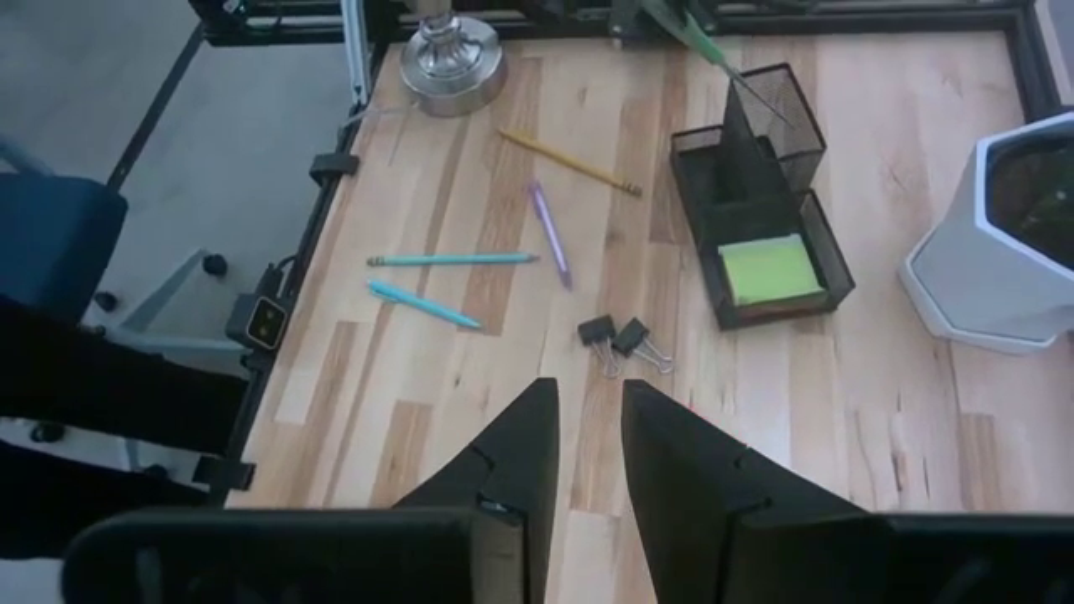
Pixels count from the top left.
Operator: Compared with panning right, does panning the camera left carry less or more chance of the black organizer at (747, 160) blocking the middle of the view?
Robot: Less.
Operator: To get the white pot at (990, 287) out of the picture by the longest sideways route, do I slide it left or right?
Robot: Left.
